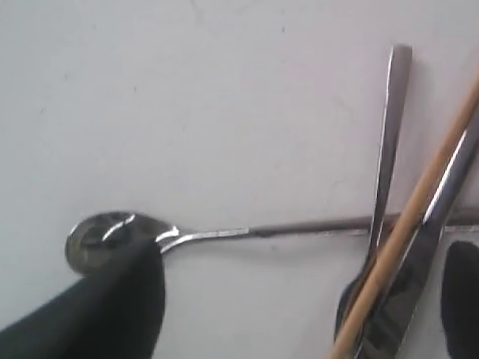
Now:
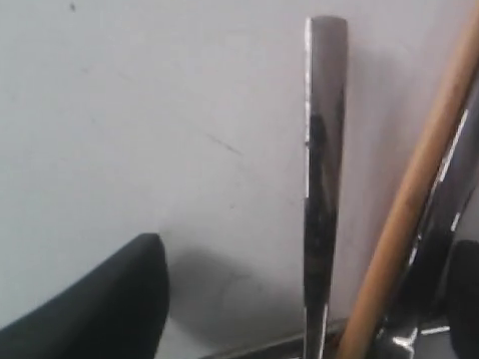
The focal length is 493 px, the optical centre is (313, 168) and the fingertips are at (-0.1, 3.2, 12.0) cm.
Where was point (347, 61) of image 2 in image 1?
[409, 68]
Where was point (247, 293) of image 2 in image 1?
[343, 190]
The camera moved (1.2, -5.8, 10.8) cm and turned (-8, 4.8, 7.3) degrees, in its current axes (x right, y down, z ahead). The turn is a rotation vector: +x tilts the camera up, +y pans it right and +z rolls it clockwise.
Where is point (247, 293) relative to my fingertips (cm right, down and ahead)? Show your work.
Same point in image 1: (343, 190)
Lens distortion: small
Without the rotation = (343, 190) rotated by (8, -4.8, -7.3) degrees = (300, 120)
Shift in y = 120 - 293 = -173 px
Pixels from centre = 120 - 168 = -48 px
Depth = (focal length × move down - pixels from centre × move ahead) / shift = (493 × (-5.8) - (-48) × 10.8) / (-173) = (-2859.4 - (-518.4)) / (-173) = -2341 / (-173) = 13.5 cm
Right of the camera = (x - centre x) × depth / focal length = (247 - 313) × 13.5 / 493 = -1.8 cm
Down from the camera = (y - centre y) × depth / focal length = (293 - 168) × 13.5 / 493 = 3.4 cm
Offset = (right, down, depth) - fingertips = (-1.8, 3.4, 13.5) - (-0.1, 3.2, 12.0) = (-1.7, 0.2, 1.5) cm
If I closed now, would that point be between the fingertips? maybe
